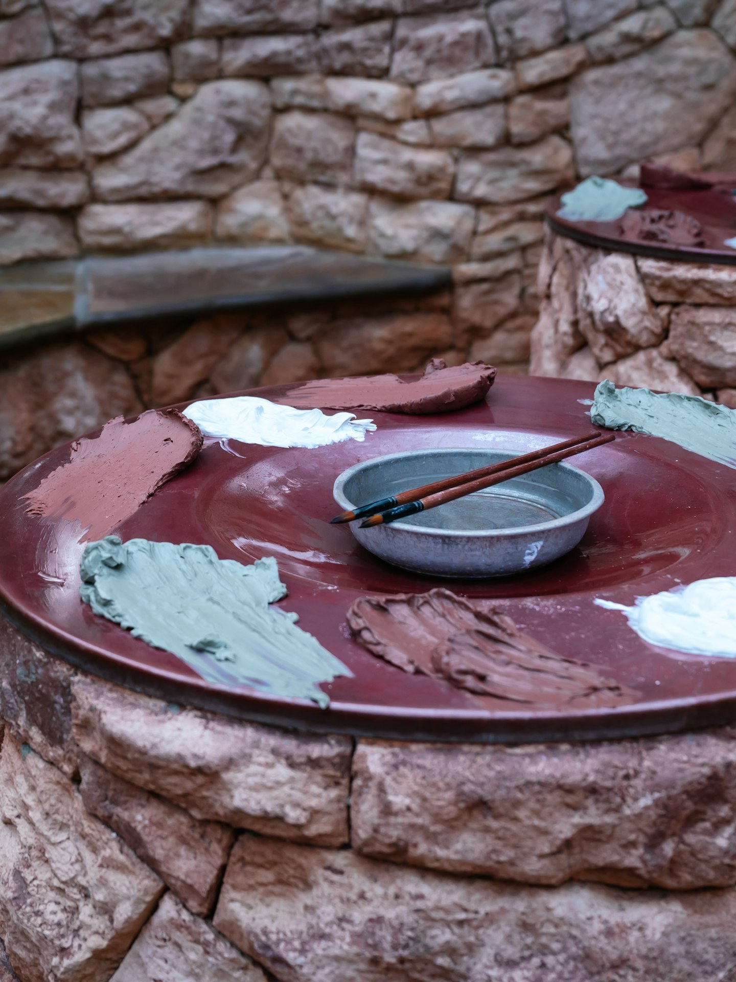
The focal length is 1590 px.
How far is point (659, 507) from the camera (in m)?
1.269
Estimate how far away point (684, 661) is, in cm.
100.5
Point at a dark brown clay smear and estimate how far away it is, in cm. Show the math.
Location: (475, 650)
Edge pixels: (349, 609), (630, 701)
Size in pixels = √((630 - 349)² + (701 - 609)²) = 296 px
Physical size ≈ 18.8 cm
Distance = focal length · physical size / size in pixels = 1590 · 18.8 / 296 = 101.0 cm
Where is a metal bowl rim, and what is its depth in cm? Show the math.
Location: (474, 533)
Edge pixels: (332, 488), (596, 510)
Size in pixels = √((596 - 332)² + (510 - 488)²) = 265 px
Physical size ≈ 18.8 cm
Distance = focal length · physical size / size in pixels = 1590 · 18.8 / 265 = 112.8 cm
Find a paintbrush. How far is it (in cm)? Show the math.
Location: (455, 481)
Edge pixels: (331, 522), (599, 434)
Size in pixels = √((599 - 331)² + (522 - 434)²) = 282 px
Physical size ≈ 20.5 cm
Distance = focal length · physical size / size in pixels = 1590 · 20.5 / 282 = 115.6 cm
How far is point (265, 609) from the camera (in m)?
1.059
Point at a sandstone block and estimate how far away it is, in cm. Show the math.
Location: (218, 764)
Edge pixels: (73, 715), (345, 805)
Size in pixels = √((345 - 73)² + (805 - 715)²) = 287 px
Physical size ≈ 17.9 cm
Distance = focal length · physical size / size in pixels = 1590 · 17.9 / 287 = 99.2 cm
